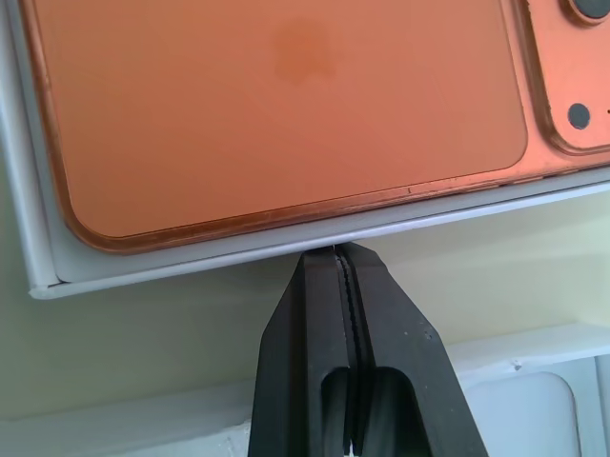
Q: Judging from the image, how far is the spot at pixel (109, 128) from the spot at pixel (358, 60)? Give it in cm.
A: 5.7 centimeters.
Q: Estimate the camera's range to the spot at pixel (45, 262). Give it in cm.
A: 7.8 centimeters.
Q: Given 4 centimeters, is the spot at pixel (306, 24) nearer the camera than that? Answer yes or no.
A: No.
Q: How far off is the spot at pixel (270, 52) from whoever took this picture? Give it in cm.
A: 8.4 centimeters.
Q: How far is the spot at pixel (358, 60) from me, looking through this camera? Give it in cm.
A: 8.6 centimeters.
